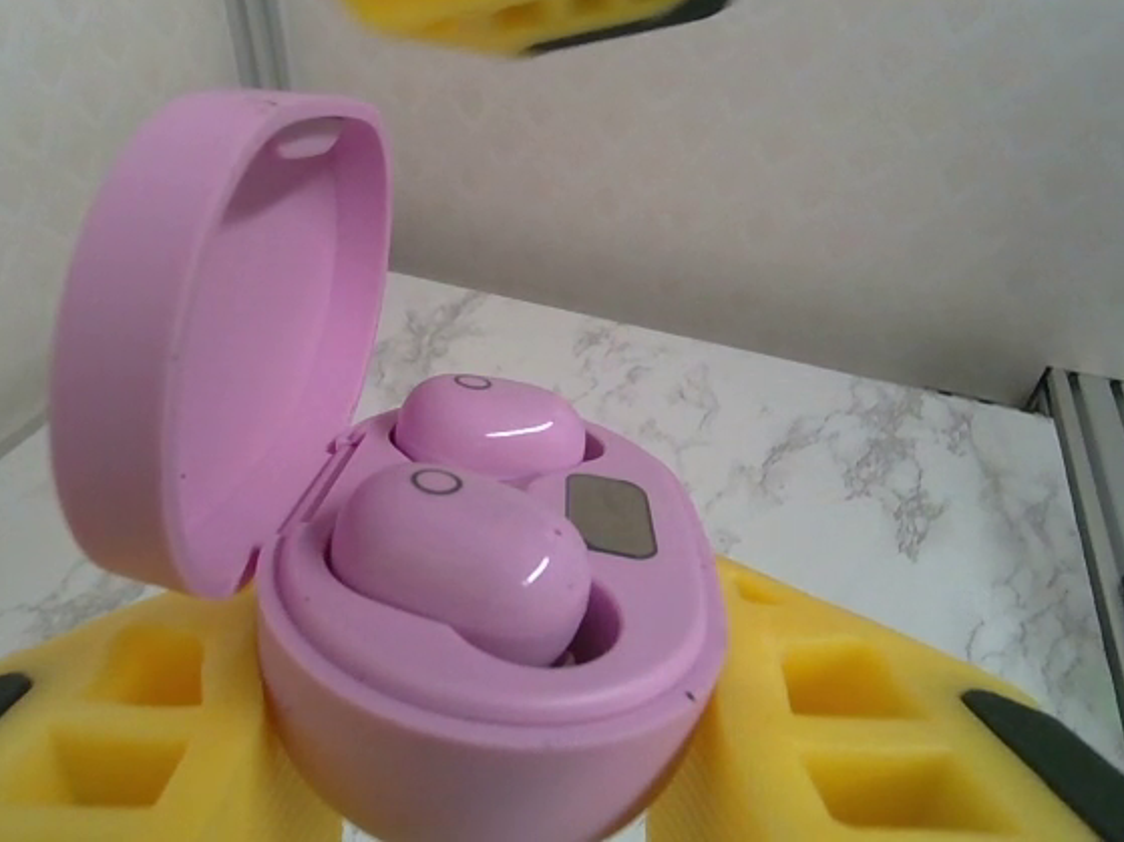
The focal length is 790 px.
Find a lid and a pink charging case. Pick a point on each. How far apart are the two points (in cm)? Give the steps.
Lid: at (220, 362), depth ≈ 7.1 cm
Pink charging case: at (491, 724), depth ≈ 4.9 cm
Difference across the image ≈ 3.3 cm
Depth difference = 7.1 - 4.9 = 2.2 cm
Distance = √(difference across the image² + depth difference²) = √(3.3² + 2.2²) = 4.0 cm
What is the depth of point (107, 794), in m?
0.056
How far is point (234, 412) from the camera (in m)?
0.075
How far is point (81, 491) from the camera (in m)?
0.048
